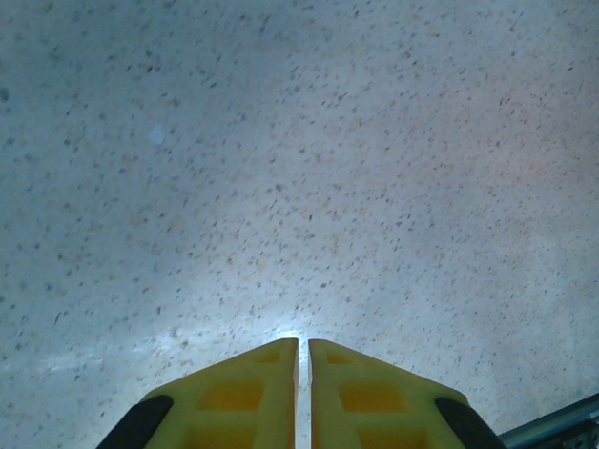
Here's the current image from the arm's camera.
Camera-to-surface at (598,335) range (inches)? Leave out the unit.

16.8

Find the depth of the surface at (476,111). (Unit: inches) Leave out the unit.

10.8

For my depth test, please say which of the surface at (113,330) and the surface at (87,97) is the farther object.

surface at (113,330)

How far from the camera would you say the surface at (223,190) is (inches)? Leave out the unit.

8.1

